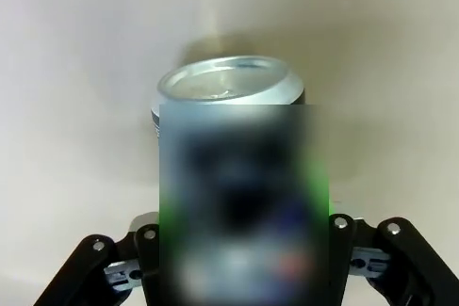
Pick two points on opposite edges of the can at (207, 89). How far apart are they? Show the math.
Actual size ≈ 4.4 cm
Edge pixels: (160, 98), (294, 73)
Size in pixels = sqrt((294 - 160)^2 + (98 - 73)^2) = 136 px
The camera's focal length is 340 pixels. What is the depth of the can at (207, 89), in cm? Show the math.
Depth = focal length * actual size / size in pixels = 340 * 4.4 / 136 = 11.0 cm
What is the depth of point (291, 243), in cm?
8.9
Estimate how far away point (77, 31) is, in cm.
13.3
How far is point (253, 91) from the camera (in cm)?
10.3
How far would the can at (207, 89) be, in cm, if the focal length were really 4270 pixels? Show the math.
Depth = focal length * actual size / size in pixels = 4270 * 4.4 / 136 = 138.1 cm
